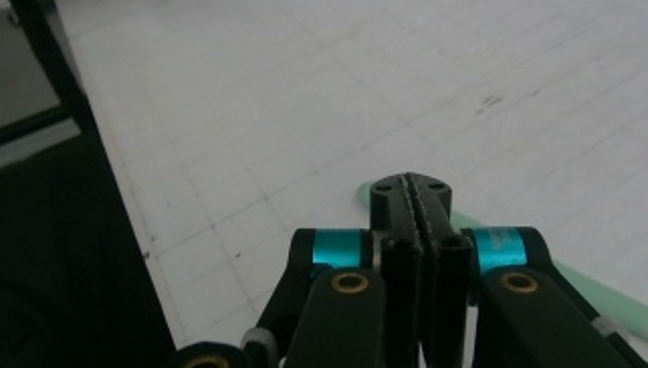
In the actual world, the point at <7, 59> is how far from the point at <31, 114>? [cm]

39.2 cm.

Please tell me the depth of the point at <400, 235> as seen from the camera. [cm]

7.9 cm.

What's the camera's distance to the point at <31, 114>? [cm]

138.3 cm.

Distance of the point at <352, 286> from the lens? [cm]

6.8 cm.

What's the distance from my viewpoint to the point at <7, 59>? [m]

1.617 m.

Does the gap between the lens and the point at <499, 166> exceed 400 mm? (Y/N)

N.

